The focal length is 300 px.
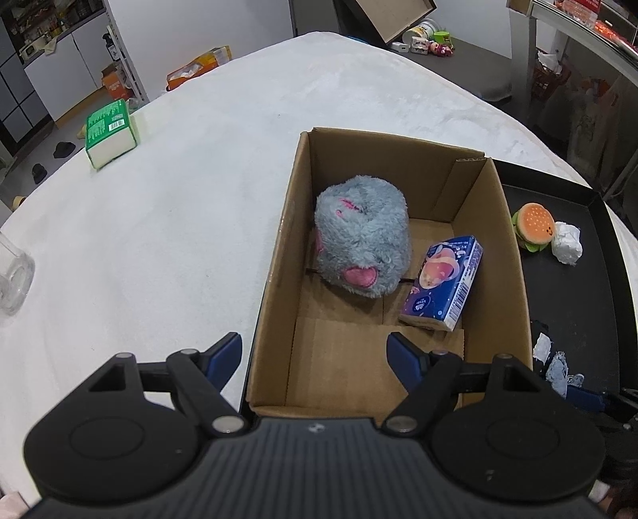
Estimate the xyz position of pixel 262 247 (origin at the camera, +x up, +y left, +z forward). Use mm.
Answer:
(18, 50, 291)

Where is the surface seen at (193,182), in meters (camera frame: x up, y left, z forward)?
(0.110, 0.159, 0.357)

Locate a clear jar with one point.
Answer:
(12,279)

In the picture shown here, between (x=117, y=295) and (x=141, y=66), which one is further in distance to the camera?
(x=141, y=66)

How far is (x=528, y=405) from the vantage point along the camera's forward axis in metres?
0.06

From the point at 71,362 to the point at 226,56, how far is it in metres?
1.51

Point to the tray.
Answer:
(614, 279)

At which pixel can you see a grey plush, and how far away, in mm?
(363,239), 197 mm

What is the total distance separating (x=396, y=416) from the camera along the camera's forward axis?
0.201 feet

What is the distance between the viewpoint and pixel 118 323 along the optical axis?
264mm

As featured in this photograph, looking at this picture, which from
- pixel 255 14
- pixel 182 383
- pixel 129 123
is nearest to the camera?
pixel 182 383

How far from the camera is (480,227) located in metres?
0.21

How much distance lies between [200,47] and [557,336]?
66.36 inches

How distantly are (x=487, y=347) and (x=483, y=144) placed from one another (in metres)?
0.30

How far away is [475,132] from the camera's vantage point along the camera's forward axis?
352 millimetres

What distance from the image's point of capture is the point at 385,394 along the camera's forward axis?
0.21m

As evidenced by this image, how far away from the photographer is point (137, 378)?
0.240ft

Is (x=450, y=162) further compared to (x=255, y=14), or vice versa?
(x=255, y=14)

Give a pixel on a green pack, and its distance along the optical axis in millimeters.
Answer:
(109, 135), 395 millimeters

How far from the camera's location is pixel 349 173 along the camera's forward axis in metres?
0.24

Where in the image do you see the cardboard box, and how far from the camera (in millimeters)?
[514,255], 158 millimeters

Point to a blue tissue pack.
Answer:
(443, 279)

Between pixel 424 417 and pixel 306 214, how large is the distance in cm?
19.1
